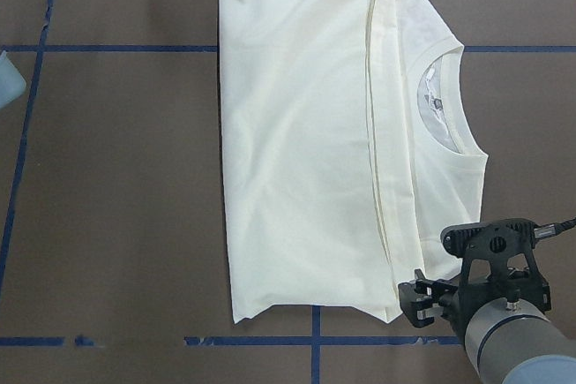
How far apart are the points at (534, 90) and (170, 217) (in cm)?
53.5
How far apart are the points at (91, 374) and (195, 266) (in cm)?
17.1
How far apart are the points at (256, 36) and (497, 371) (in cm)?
56.6
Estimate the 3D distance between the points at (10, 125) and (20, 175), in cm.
7.7
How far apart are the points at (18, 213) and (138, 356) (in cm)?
25.0
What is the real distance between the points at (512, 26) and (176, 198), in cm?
54.1
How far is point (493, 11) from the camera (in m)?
0.928
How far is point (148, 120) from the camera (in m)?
0.859
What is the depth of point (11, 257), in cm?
79.0
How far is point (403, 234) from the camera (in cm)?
78.7
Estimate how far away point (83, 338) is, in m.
0.755
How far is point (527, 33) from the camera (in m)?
0.913
